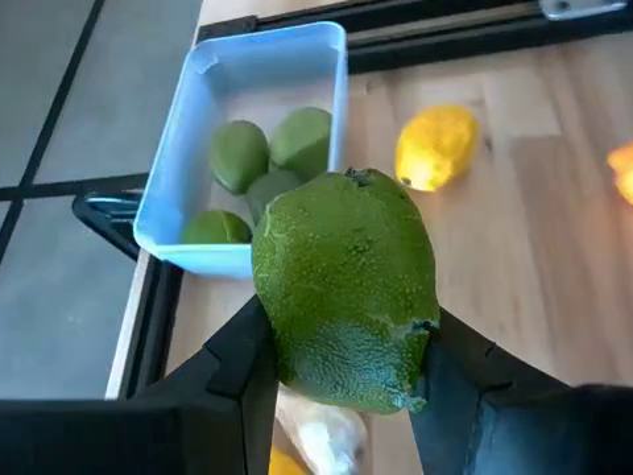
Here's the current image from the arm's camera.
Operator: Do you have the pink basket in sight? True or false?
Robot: False
